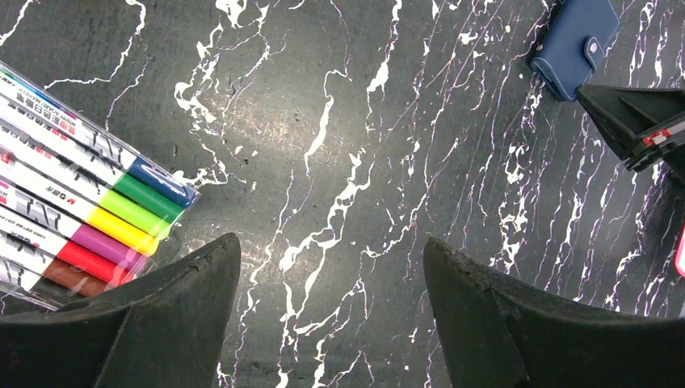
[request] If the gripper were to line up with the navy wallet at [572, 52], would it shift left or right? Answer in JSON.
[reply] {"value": "right"}
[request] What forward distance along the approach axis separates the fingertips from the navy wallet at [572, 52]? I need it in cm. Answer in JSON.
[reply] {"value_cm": 25.7}
